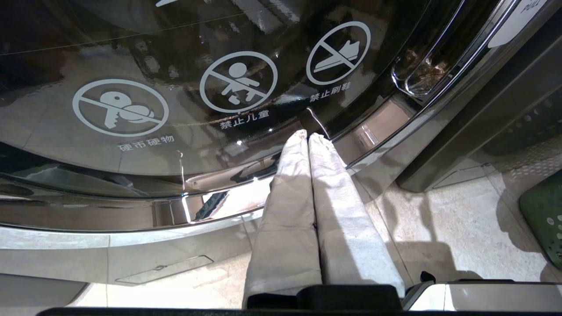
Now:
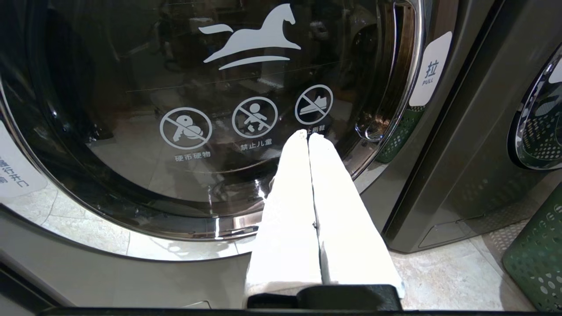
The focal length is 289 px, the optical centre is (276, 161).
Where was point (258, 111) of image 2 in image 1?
[244, 75]
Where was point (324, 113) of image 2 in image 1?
[352, 66]
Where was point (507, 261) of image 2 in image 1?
[525, 203]
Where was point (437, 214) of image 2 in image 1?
[464, 160]
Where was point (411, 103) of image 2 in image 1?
[491, 43]
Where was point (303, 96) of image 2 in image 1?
[321, 44]
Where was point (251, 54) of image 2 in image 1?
out of view
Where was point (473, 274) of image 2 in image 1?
[485, 214]
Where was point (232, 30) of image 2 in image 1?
out of view
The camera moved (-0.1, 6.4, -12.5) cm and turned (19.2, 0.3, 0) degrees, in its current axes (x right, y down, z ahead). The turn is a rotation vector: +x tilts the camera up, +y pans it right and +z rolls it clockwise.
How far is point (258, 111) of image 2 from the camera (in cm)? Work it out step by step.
In image 1: (244, 75)
Lens distortion: small
Corrected for the turn = (244, 75) rotated by (-19.2, -0.3, 0) degrees = (244, 174)
Disparity in y = 174 - 111 = 63 px
Pixels from centre = 174 - 161 = 13 px
Depth = (focal length × move down - pixels from centre × move ahead) / disparity = (289 × 6.4 - 13 × (-12.5)) / 63 = (1849.6 - (-162.5)) / 63 = 2012.1 / 63 = 31.9 cm
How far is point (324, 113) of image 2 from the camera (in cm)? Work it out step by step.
In image 1: (352, 66)
Lens distortion: small
Corrected for the turn = (352, 66) rotated by (-19.2, -0.3, 0) degrees = (347, 166)
Disparity in y = 166 - 113 = 53 px
Pixels from centre = 166 - 161 = 5 px
Depth = (focal length × move down - pixels from centre × move ahead) / disparity = (289 × 6.4 - 5 × (-12.5)) / 53 = (1849.6 - (-62.5)) / 53 = 1912.1 / 53 = 36.1 cm
